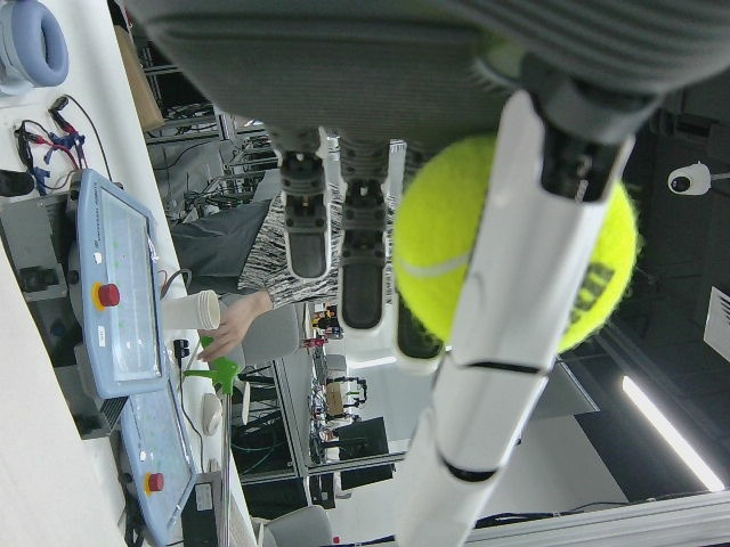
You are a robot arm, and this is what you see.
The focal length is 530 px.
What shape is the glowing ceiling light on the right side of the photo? A long, straight strip
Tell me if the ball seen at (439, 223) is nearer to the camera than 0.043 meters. no
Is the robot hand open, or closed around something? The robot hand is closed around a tennis ball.
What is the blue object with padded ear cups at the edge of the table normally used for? It is normally used for listening to audio.
